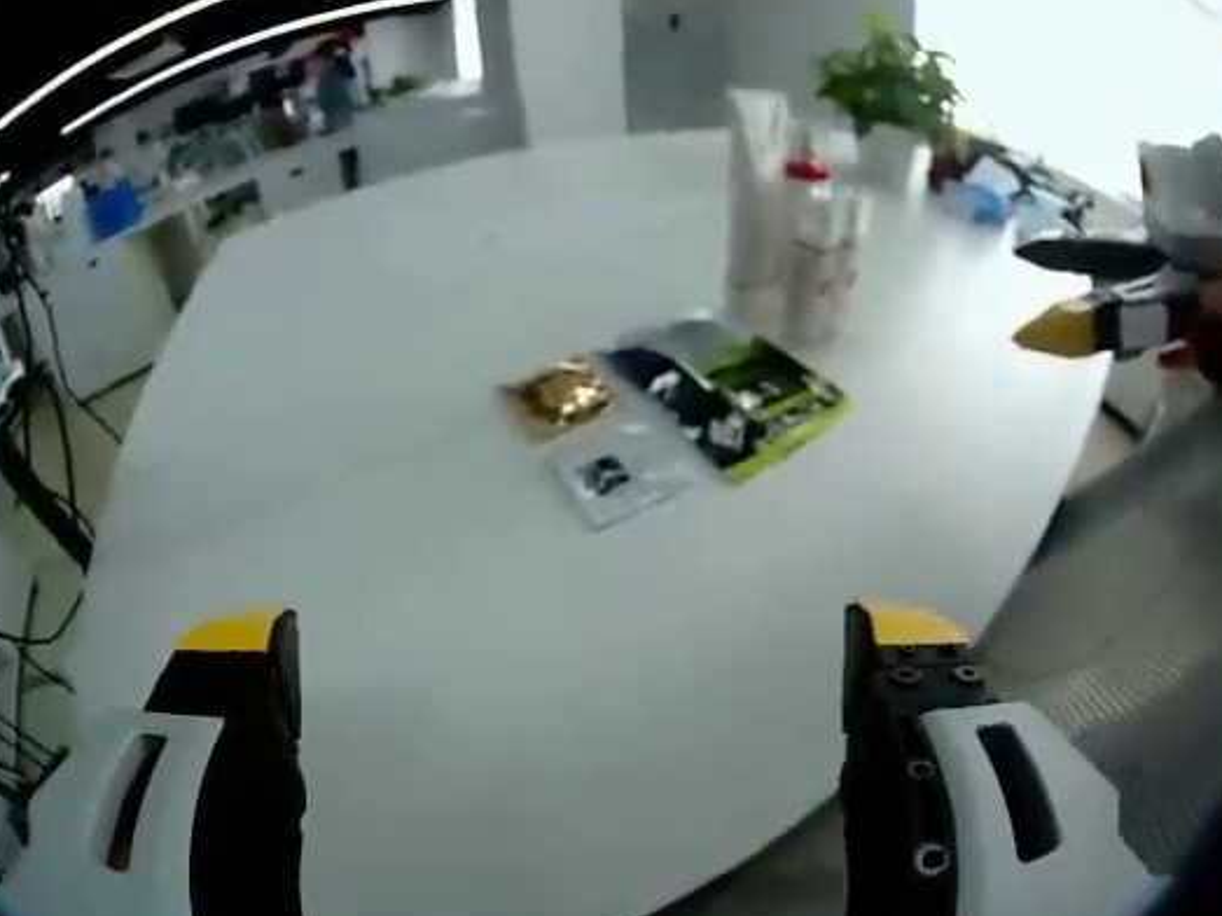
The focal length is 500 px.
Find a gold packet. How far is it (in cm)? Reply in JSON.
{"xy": [561, 398], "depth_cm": 32.9}
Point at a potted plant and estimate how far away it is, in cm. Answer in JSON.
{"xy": [893, 85], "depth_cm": 65.9}
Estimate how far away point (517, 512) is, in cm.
25.9
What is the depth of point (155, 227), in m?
1.884
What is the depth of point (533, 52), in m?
2.201
